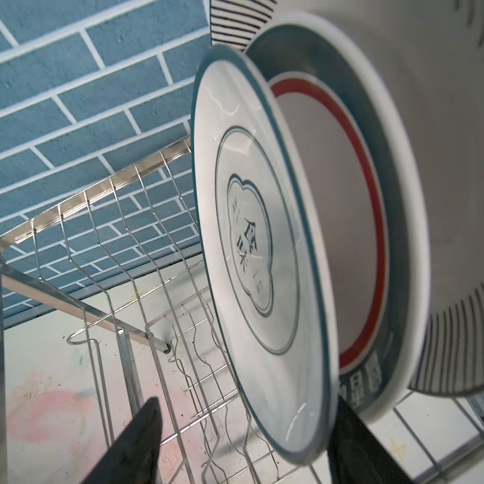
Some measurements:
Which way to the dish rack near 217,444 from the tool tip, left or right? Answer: left
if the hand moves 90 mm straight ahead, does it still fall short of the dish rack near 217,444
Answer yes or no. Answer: Yes.
